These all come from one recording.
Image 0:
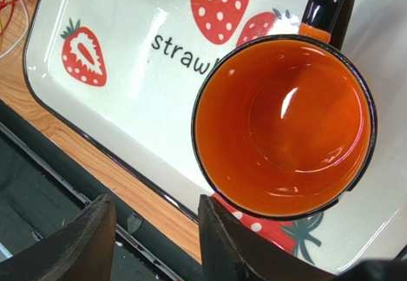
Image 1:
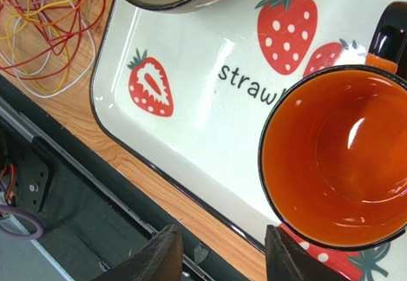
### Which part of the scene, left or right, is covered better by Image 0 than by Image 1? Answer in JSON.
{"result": "right"}

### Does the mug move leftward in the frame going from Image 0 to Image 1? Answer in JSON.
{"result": "no"}

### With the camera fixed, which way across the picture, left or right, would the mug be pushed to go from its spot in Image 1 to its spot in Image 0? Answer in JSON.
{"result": "left"}

